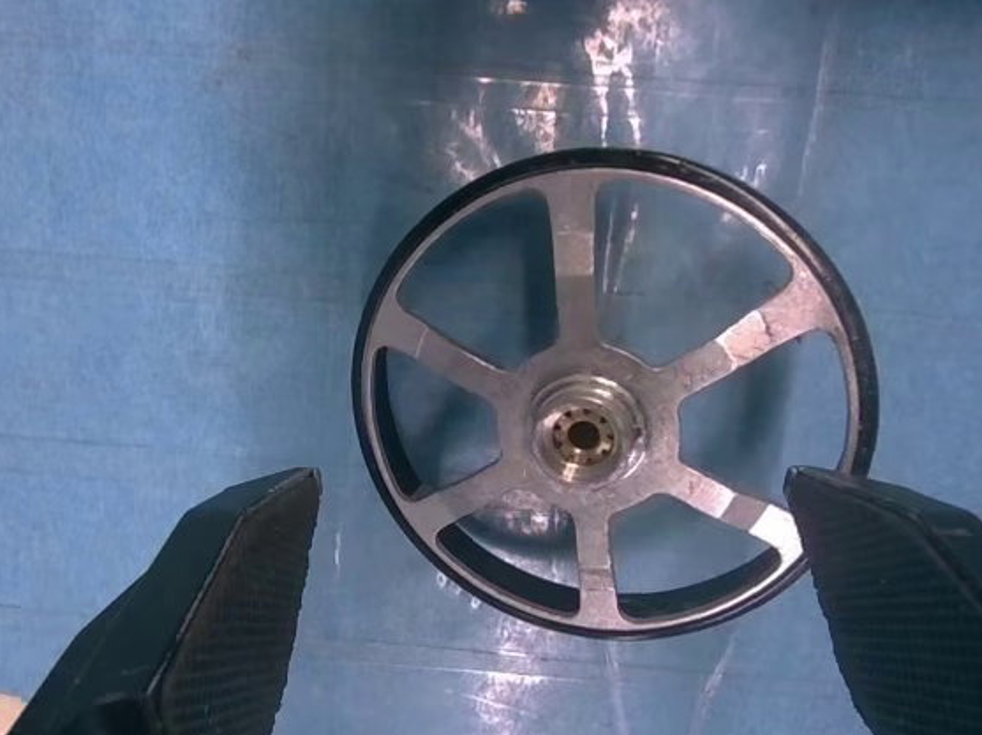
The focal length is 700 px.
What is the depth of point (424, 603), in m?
0.155
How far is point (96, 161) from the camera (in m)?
0.129
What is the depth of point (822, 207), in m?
0.126
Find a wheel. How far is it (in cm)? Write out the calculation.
Pixel: (587, 422)
Endpoints: (481, 596), (741, 185)
Apparent size = sqrt((741 - 481)^2 + (596 - 185)^2) = 486 px
Real size: about 8.4 cm
Distance from the camera = focal length * real size / apparent size = 700 * 8.4 / 486 = 12.1 cm
